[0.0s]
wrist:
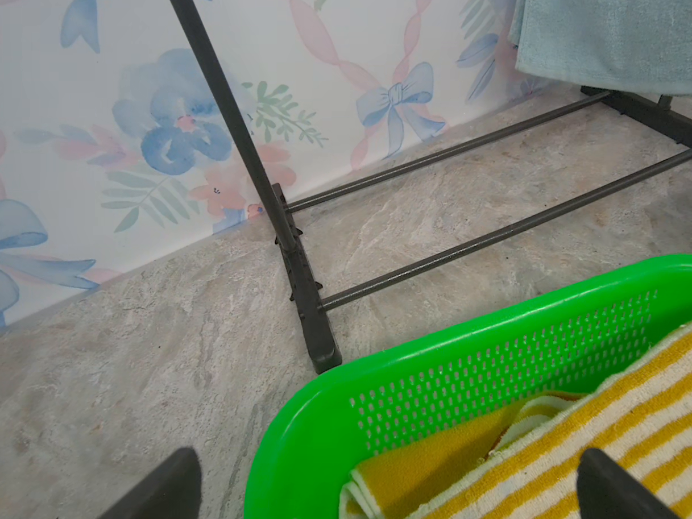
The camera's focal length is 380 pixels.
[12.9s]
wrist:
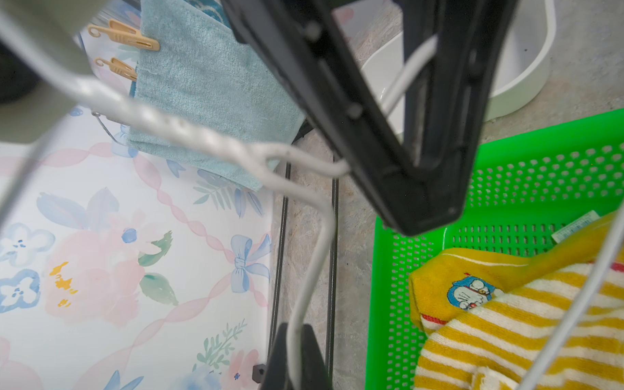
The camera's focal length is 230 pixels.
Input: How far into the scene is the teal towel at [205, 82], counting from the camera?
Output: 39 cm
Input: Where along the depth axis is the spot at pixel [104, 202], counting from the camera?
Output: 46 cm
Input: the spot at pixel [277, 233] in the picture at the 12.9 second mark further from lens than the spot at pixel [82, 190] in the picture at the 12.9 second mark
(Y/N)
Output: Y
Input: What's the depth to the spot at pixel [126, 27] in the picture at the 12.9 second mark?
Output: 31 cm
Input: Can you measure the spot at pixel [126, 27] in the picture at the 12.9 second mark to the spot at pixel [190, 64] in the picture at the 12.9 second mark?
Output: 8 cm
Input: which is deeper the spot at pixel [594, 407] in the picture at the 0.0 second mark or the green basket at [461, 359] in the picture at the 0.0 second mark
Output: The green basket at [461, 359] in the picture at the 0.0 second mark
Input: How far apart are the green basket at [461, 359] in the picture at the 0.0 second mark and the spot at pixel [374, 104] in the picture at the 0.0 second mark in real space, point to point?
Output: 44 cm
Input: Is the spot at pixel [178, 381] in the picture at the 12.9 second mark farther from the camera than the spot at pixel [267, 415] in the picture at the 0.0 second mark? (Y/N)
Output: Y
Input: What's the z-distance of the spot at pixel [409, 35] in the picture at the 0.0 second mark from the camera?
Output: 55 cm
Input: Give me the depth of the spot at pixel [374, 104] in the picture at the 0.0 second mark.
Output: 59 cm
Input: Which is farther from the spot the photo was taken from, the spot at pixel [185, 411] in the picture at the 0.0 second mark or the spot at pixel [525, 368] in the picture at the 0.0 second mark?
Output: The spot at pixel [185, 411] in the picture at the 0.0 second mark
